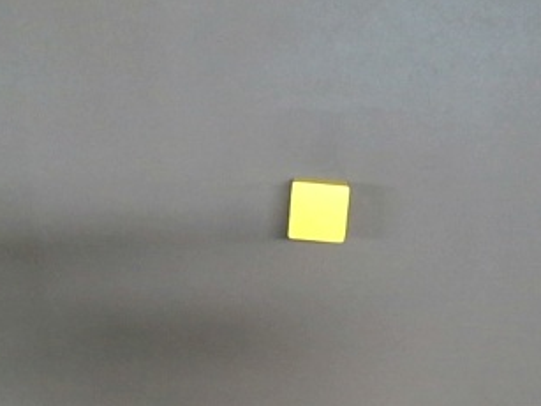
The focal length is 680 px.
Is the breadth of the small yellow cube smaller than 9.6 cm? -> yes
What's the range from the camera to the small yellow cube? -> approximately 58.0 cm
